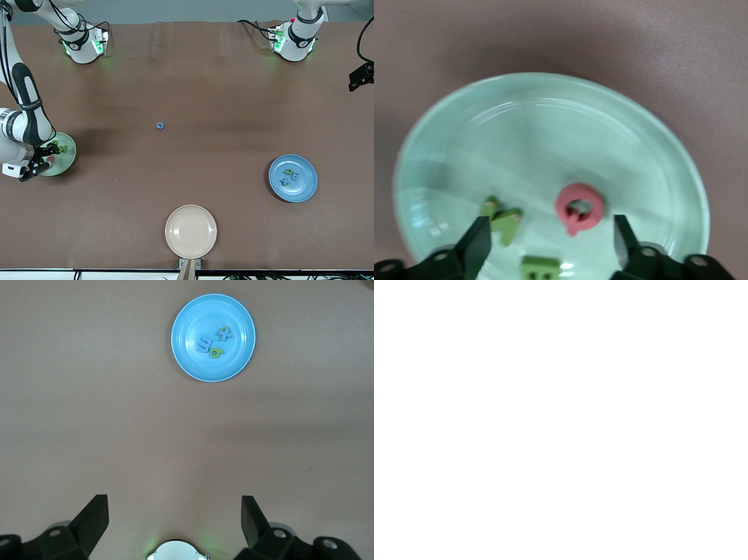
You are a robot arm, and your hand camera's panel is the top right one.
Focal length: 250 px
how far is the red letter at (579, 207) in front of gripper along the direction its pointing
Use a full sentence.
Along the gripper's pointing direction, the red letter at (579, 207) lies ahead of the fingertips by 0.3 in.
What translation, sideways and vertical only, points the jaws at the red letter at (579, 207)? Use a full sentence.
Centering the claw on the red letter at (579, 207) means moving it 0.7 in to the right and 0.3 in up.
